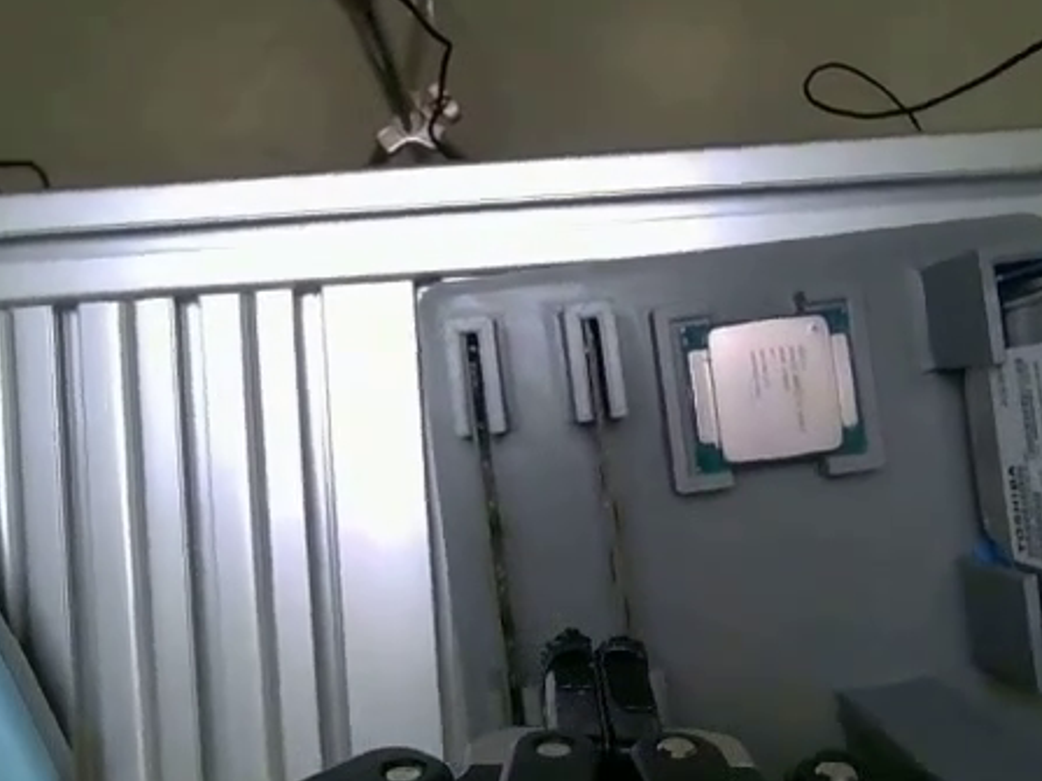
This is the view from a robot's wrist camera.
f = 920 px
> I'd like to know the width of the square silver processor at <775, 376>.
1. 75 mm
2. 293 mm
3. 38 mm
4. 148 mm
3
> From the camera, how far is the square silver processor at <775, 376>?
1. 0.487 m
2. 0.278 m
2
